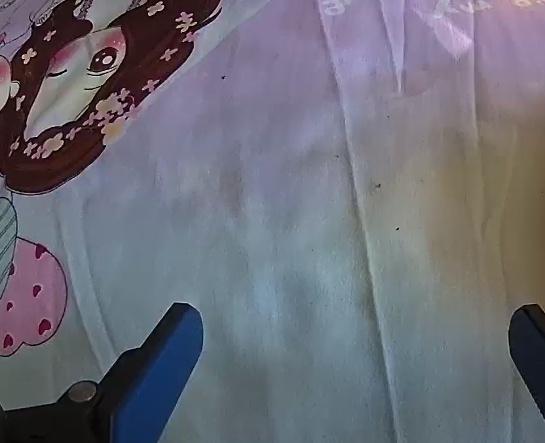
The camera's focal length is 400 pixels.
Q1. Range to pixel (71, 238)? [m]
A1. 0.187 m.

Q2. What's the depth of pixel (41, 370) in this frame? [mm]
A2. 164 mm.

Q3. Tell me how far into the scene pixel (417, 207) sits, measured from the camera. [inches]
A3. 6.4 in.

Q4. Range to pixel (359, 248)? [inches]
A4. 6.3 in.

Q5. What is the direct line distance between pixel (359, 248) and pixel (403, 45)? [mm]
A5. 116 mm.

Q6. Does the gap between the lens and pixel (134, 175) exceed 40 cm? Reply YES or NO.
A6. NO.

